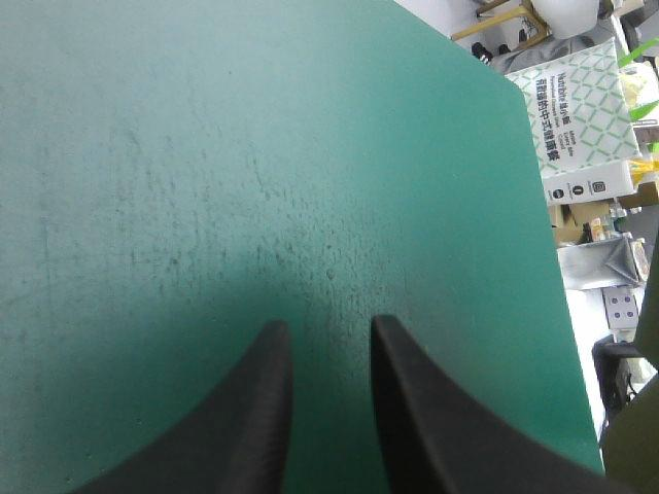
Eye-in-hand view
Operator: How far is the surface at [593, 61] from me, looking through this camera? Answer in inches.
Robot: 48.6 inches.
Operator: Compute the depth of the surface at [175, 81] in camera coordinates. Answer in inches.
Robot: 14.5 inches.
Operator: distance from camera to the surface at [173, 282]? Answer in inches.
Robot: 12.9 inches.
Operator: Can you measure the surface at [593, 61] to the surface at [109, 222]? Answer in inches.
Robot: 49.9 inches.
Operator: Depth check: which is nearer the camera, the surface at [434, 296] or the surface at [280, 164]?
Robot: The surface at [280, 164].
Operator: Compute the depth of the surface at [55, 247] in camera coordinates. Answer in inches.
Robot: 11.0 inches.
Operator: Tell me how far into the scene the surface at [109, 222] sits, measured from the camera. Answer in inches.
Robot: 12.0 inches.
